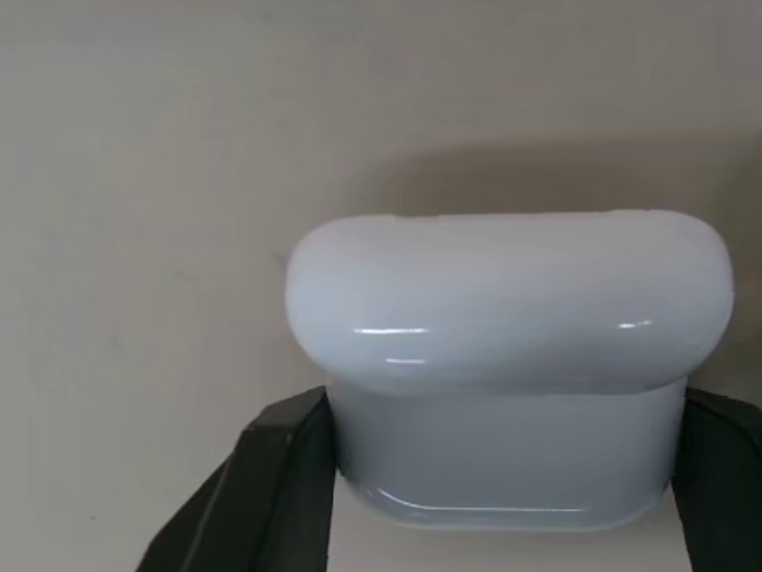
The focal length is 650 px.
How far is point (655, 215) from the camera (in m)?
0.073
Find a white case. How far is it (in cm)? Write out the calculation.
Location: (508, 373)
Edge pixels: (328, 377), (695, 368)
Apparent size = sqrt((695 - 328)^2 + (377 - 368)^2) = 367 px
Actual size: about 4.3 cm
Depth = focal length * actual size / apparent size = 650 * 4.3 / 367 = 7.6 cm
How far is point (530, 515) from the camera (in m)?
0.092
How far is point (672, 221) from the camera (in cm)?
7.2
